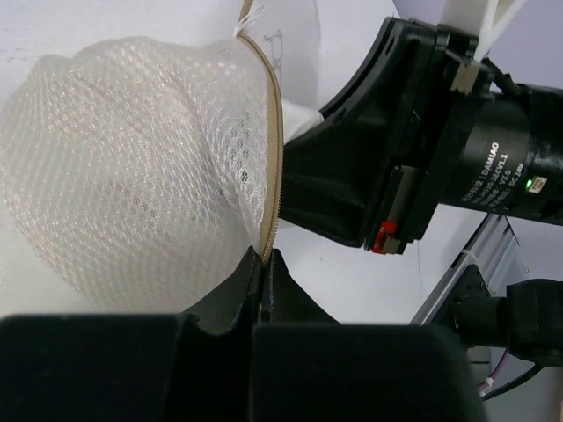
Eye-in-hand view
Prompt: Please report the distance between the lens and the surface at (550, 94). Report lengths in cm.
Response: About 15.0 centimeters from the camera.

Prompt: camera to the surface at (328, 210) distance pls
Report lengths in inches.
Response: The depth is 7.1 inches.

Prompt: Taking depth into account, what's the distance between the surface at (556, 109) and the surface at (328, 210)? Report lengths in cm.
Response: Somewhere around 10.9 centimeters.

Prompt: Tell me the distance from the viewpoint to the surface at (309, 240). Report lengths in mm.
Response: 353 millimeters, roughly.

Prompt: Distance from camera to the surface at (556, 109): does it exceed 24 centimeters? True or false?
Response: False

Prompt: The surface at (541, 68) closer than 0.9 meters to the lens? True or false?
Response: True

